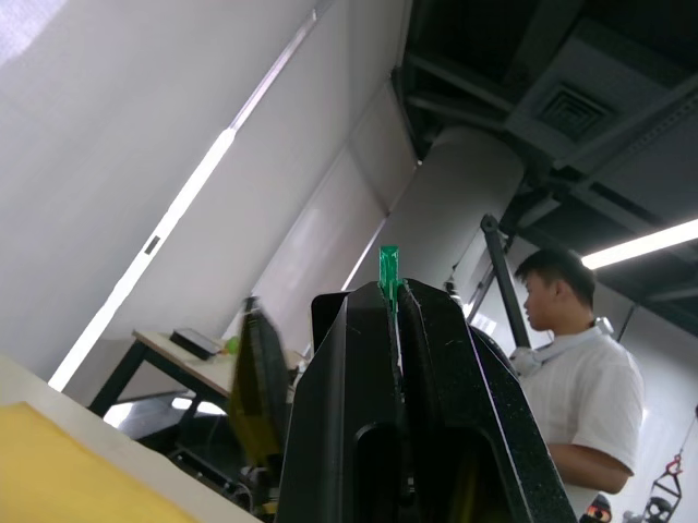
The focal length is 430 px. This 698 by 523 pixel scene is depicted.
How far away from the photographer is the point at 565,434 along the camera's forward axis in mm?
1063

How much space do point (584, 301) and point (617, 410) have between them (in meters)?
0.34

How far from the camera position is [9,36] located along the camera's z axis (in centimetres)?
82.5

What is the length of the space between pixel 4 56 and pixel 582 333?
1.51m

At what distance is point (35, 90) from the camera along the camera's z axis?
900mm

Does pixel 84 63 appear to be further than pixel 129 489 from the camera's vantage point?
Yes

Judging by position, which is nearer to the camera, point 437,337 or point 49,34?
point 437,337

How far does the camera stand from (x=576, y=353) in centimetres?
115.0

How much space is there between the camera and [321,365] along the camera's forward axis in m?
0.07

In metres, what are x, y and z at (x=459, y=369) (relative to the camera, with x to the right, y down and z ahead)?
(0.016, 0.017, 0.064)

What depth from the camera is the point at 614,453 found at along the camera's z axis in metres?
0.94

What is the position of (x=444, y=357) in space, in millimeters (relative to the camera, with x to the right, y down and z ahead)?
(14, 15, 66)

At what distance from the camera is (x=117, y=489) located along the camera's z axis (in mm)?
486

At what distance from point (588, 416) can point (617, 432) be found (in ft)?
0.21

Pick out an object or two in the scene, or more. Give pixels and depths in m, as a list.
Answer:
- person [566,359]: 1.153 m
- small green fuse [388,269]: 0.100 m

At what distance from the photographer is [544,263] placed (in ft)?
4.24

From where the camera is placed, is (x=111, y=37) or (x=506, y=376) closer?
(x=506, y=376)

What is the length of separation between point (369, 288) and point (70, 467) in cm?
55.8
